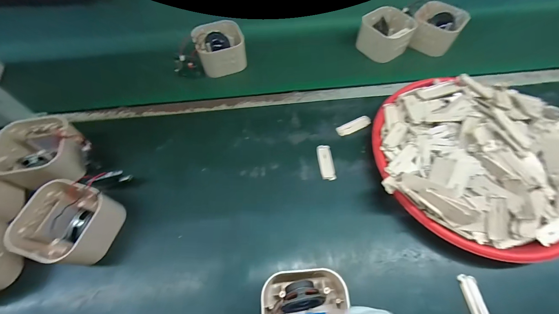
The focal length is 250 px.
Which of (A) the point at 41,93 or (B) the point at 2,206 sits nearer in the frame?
(B) the point at 2,206

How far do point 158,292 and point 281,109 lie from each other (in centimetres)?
32.1

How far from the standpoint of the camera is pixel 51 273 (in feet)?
1.047

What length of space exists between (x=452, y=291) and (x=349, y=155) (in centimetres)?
21.6

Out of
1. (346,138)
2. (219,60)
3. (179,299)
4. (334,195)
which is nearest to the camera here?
(179,299)

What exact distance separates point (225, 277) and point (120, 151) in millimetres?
251

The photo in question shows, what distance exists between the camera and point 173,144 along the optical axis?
1.352 ft

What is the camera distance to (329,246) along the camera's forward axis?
0.340 meters

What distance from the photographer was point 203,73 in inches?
19.62

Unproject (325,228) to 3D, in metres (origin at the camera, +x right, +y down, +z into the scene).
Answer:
(0.065, 0.099, 0.353)

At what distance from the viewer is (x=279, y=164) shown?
0.397m

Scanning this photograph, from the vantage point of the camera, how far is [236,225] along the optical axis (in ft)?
1.179

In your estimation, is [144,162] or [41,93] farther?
[41,93]

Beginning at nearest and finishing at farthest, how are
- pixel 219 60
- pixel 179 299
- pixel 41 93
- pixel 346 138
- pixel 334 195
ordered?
pixel 179 299 < pixel 334 195 < pixel 346 138 < pixel 219 60 < pixel 41 93

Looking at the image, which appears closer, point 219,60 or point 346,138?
point 346,138

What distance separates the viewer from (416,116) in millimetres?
389

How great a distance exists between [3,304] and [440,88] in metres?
0.673

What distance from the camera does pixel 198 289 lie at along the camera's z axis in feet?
1.033

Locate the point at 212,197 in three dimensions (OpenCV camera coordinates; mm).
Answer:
(-98, 60, 371)

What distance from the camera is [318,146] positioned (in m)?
0.409

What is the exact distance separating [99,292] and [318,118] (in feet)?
1.285

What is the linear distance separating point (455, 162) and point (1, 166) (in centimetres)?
57.3

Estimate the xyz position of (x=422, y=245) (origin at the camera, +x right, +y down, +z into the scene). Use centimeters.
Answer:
(19.1, 11.8, 33.7)
